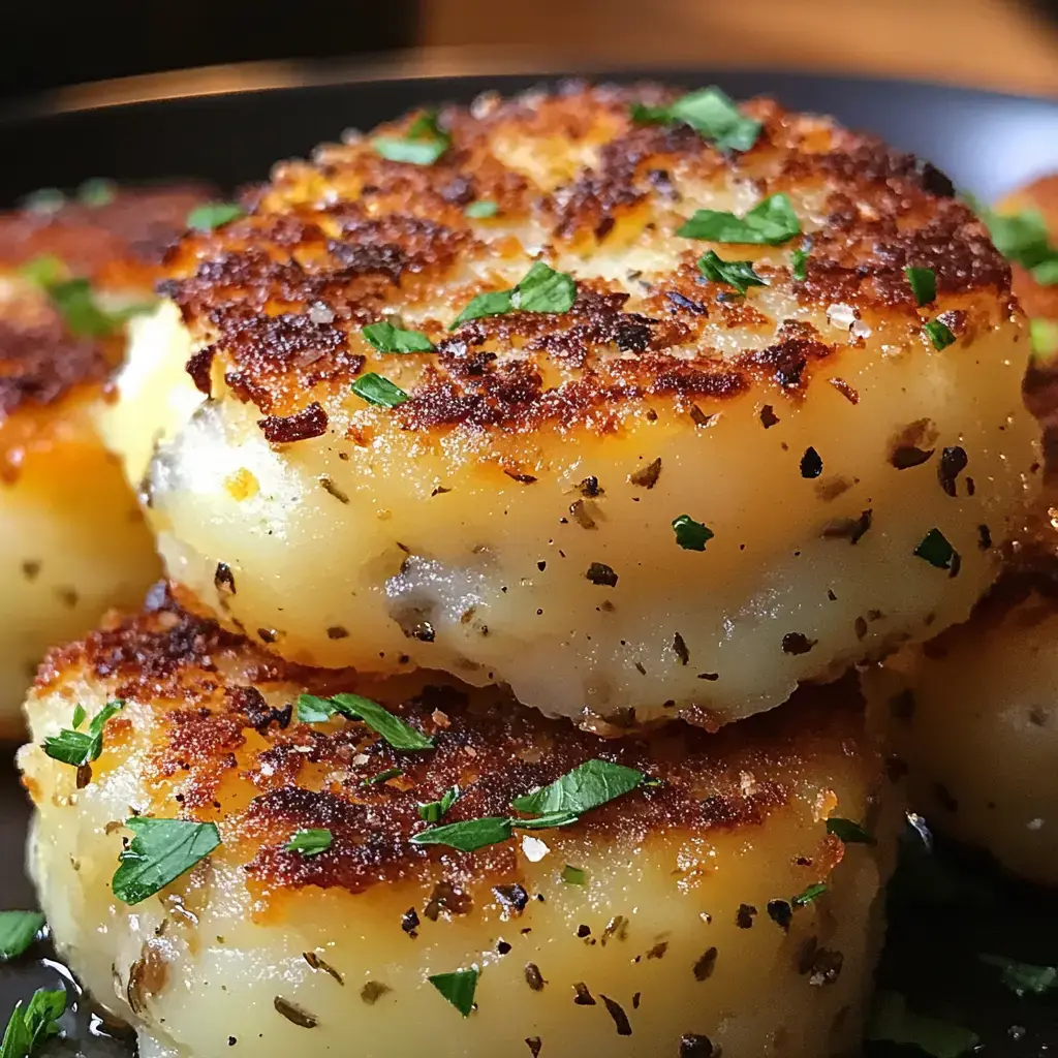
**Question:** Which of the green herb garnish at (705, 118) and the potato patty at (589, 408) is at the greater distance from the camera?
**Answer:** green herb garnish

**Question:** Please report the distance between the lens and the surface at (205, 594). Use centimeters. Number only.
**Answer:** 15

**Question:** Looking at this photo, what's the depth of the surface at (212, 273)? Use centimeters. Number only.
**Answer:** 15

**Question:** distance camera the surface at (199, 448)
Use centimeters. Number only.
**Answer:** 15

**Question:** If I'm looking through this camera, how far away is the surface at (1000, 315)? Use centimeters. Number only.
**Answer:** 15

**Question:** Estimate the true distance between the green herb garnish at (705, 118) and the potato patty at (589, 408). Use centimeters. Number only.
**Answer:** 4

